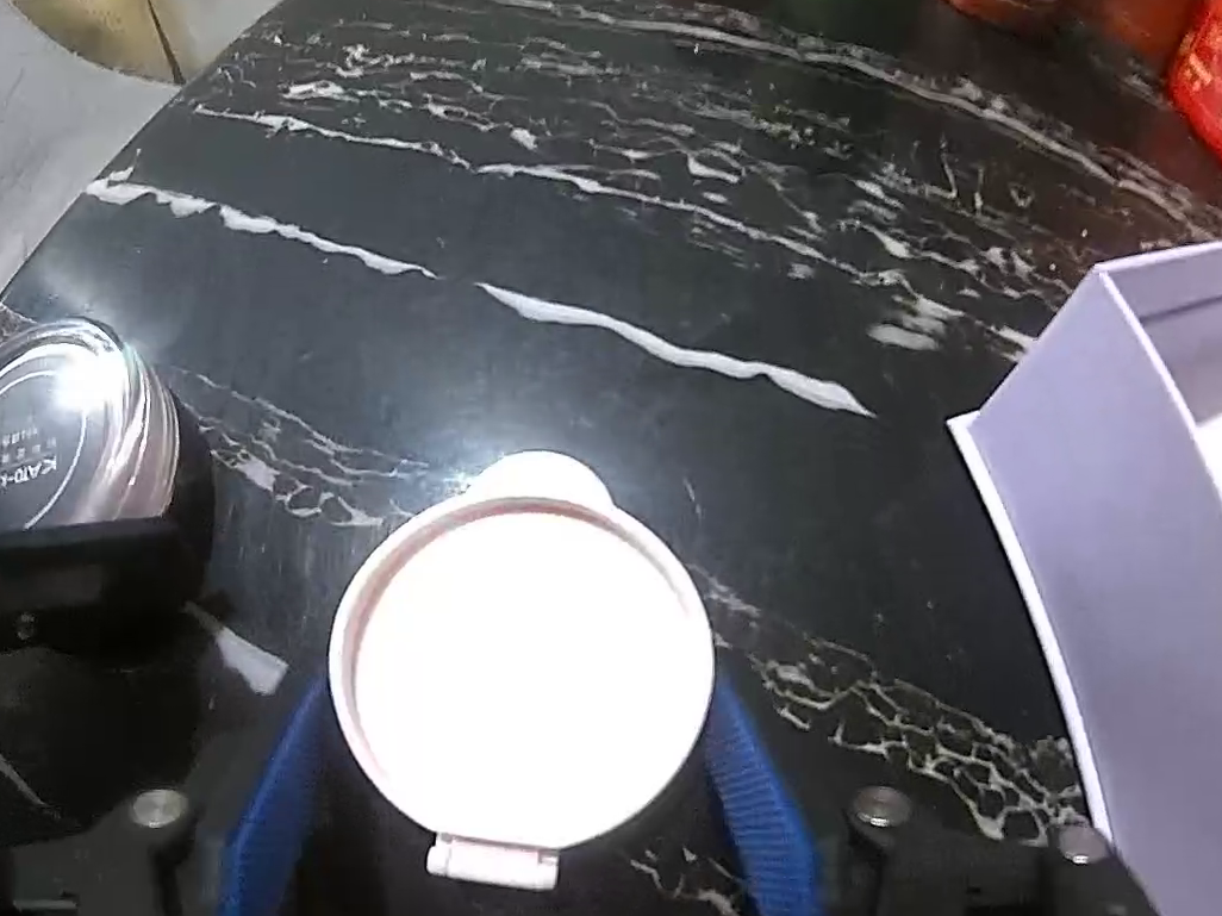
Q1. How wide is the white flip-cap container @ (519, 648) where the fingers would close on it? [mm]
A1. 58 mm.

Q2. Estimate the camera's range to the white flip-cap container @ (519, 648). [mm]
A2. 112 mm.

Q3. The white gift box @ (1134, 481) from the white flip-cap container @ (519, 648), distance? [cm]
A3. 11.0 cm.

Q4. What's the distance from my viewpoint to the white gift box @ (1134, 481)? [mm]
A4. 92 mm.

